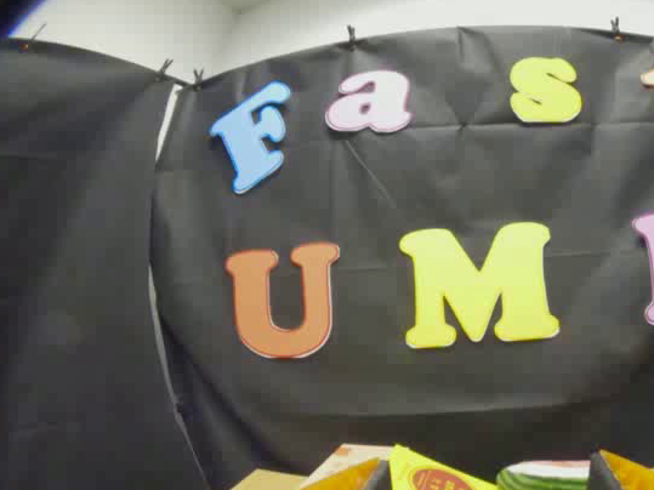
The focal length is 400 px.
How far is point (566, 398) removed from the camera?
69.3 centimetres

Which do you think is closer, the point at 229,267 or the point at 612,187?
the point at 612,187

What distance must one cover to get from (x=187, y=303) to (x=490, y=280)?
2.861 feet

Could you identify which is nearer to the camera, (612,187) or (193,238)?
(612,187)

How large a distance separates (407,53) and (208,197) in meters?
0.76

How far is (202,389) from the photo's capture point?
3.678 ft

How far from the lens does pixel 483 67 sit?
3.075ft

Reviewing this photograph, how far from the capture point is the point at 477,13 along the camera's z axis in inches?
38.68

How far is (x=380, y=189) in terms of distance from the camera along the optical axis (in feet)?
3.27

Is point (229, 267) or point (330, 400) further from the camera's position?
point (229, 267)

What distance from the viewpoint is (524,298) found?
79.7 centimetres

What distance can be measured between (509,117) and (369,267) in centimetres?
55.5

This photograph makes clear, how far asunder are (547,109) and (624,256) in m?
0.47

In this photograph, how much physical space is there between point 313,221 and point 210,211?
0.38 m

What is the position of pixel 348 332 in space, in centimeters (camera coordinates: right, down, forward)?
(4.8, 24.3, 95.8)

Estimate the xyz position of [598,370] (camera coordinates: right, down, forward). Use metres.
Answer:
(0.578, 0.309, 0.673)

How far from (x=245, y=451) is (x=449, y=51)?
143.2 centimetres

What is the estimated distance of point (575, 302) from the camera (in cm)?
74.2

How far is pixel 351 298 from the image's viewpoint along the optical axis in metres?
0.97

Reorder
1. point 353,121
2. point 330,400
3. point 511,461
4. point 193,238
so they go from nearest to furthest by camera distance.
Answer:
point 511,461 → point 330,400 → point 353,121 → point 193,238

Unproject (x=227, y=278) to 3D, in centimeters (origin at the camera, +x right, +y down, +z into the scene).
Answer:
(-30.1, 9.8, 116.0)

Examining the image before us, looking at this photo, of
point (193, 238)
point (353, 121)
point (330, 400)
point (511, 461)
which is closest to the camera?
point (511, 461)

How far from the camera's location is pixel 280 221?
3.646 ft
